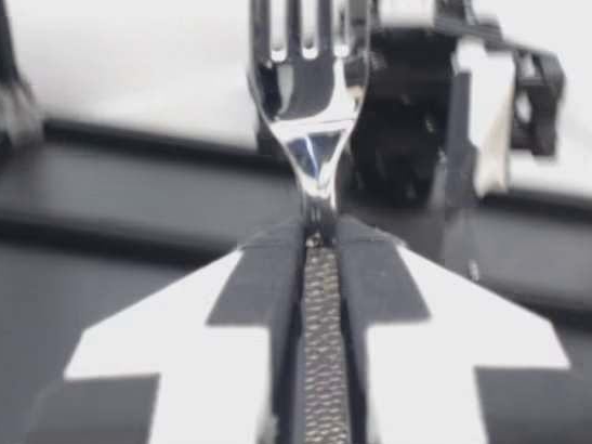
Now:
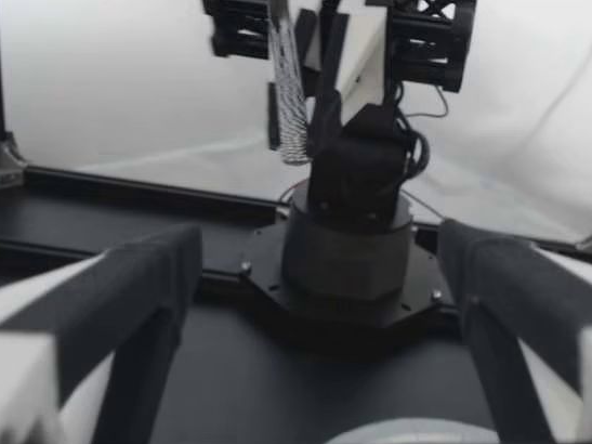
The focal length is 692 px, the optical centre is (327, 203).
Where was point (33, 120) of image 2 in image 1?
[49, 65]
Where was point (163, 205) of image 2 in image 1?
[189, 159]
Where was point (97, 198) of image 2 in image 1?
[121, 153]
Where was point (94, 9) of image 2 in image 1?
out of view
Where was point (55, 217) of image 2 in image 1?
[79, 177]
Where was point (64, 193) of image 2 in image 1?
[86, 147]
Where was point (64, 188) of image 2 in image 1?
[86, 142]
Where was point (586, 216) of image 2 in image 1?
out of view
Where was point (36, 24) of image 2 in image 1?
out of view
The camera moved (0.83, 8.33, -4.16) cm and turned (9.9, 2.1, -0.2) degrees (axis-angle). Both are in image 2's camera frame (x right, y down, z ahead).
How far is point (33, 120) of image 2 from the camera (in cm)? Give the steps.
Same point in image 1: (49, 65)
Lens distortion: small
Without the rotation = (49, 65) rotated by (-9.9, -2.1, 0.2) degrees = (25, 184)
Parallax in y = 184 - 120 = 64 px
Pixels from centre = 184 - 203 = -19 px
Depth = (focal length * move down - pixels from centre * move ahead) / parallax = (692 * 8.33 - (-19) * (-4.16)) / 64 = (5764.36 - 79.04) / 64 = 5685.32 / 64 = 88.8 cm
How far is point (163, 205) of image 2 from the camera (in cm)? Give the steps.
Same point in image 1: (189, 159)
Lens distortion: small
Without the rotation = (189, 159) rotated by (-9.9, -2.1, 0.2) degrees = (162, 279)
Parallax in y = 279 - 205 = 74 px
Pixels from centre = 279 - 203 = 76 px
Depth = (focal length * move down - pixels from centre * move ahead) / parallax = (692 * 8.33 - 76 * (-4.16)) / 74 = (5764.36 - (-316.16)) / 74 = 6080.52 / 74 = 82.2 cm
